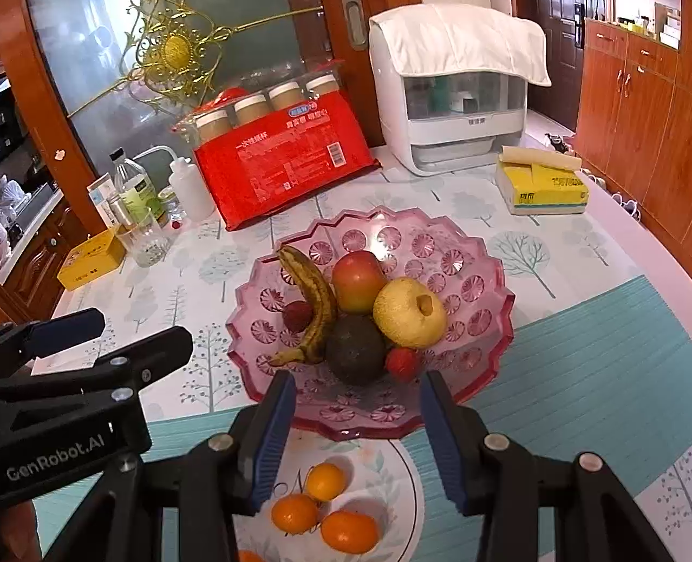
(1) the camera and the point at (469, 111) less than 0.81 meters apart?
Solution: yes
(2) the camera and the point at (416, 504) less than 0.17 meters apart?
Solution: no
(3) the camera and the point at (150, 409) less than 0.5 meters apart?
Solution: yes
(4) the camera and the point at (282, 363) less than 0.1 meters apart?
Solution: no
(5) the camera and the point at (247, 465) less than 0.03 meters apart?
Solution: no
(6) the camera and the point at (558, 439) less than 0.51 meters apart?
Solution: yes
